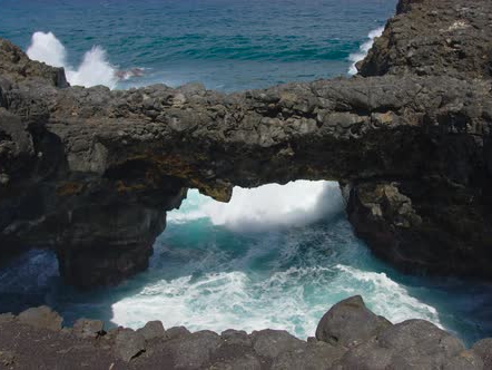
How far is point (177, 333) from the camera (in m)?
9.219
